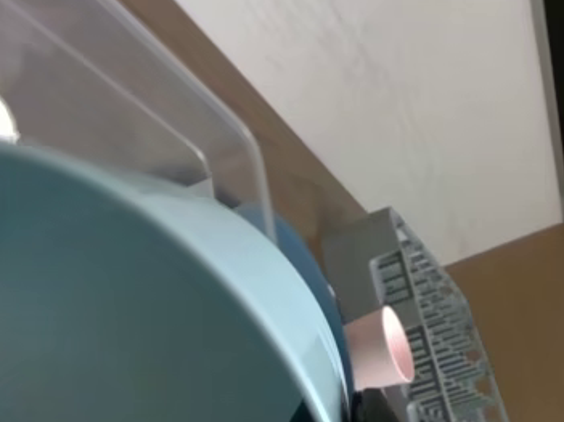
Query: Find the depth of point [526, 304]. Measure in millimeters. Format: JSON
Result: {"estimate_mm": 1108}
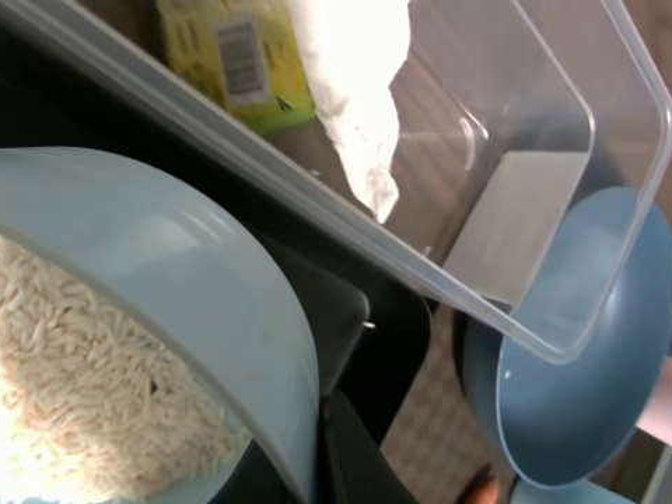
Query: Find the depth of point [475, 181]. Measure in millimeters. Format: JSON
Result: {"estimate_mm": 289}
